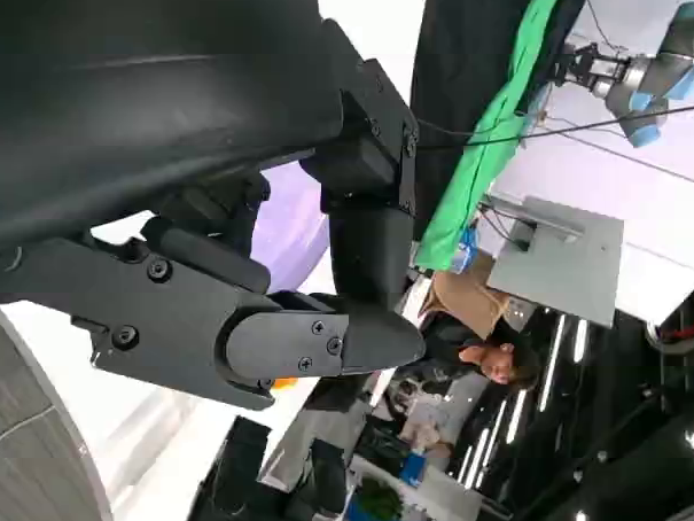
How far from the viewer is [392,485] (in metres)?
5.421

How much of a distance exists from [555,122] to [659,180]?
19.44 inches

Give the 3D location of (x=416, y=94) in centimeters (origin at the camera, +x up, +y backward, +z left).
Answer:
(29.8, -80.4, -12.5)

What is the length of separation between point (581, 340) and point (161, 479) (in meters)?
4.809

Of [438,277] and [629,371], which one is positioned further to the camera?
[629,371]

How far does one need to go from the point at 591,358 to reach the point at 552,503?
1.358 metres

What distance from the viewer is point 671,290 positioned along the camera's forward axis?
210.0 centimetres

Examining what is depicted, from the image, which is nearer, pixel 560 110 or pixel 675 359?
pixel 560 110

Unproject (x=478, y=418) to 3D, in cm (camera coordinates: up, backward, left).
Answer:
(-192.6, -547.8, -160.2)

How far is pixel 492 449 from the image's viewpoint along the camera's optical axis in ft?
17.200

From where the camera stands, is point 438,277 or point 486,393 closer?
point 438,277

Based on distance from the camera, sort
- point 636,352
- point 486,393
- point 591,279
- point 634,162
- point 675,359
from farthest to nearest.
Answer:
point 486,393, point 636,352, point 675,359, point 634,162, point 591,279

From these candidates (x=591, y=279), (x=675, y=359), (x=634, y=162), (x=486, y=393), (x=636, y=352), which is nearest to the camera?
(x=591, y=279)

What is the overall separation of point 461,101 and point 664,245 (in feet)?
5.720

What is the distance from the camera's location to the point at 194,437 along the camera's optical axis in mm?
432

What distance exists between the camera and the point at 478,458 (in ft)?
17.431

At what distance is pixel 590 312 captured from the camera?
123.4 centimetres

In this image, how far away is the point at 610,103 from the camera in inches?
46.00

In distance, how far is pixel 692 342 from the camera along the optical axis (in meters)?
2.967

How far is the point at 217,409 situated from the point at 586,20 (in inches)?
69.05

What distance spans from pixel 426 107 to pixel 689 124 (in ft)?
4.940

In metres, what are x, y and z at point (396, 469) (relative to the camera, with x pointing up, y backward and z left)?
(-2.510, -5.384, -0.588)

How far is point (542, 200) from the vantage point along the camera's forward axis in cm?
157.3
